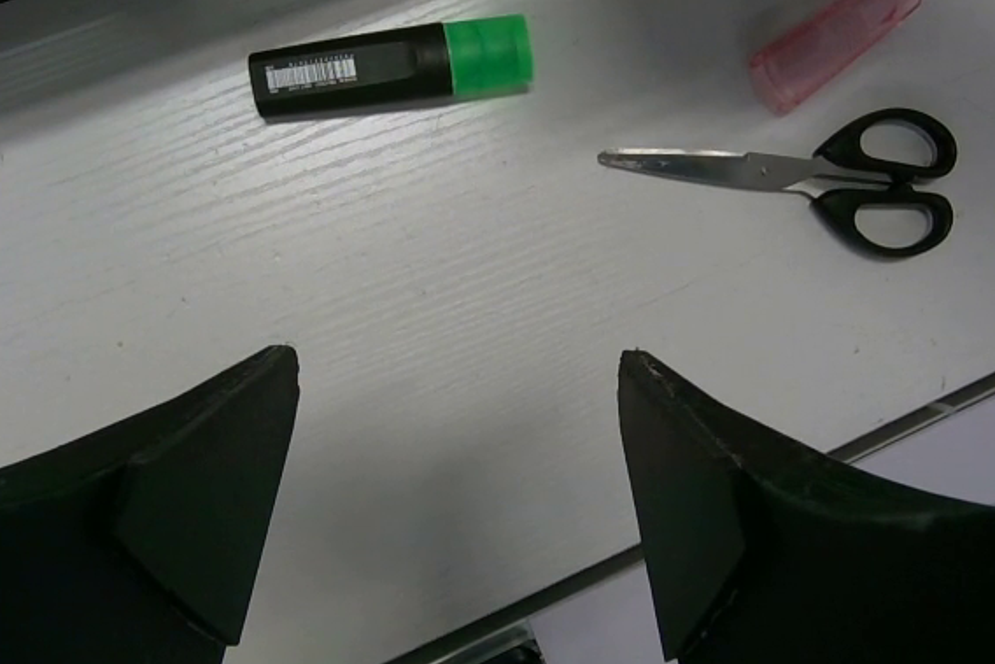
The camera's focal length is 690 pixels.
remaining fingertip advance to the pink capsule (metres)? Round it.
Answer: 0.17 metres
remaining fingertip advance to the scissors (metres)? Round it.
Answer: 0.14 metres
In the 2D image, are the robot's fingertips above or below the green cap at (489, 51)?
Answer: below
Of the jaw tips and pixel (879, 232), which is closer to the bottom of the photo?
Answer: the jaw tips
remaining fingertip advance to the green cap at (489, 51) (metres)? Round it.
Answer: 0.15 metres
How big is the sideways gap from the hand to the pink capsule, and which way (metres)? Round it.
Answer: 0.15 metres to the right
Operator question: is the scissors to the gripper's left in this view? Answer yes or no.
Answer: no
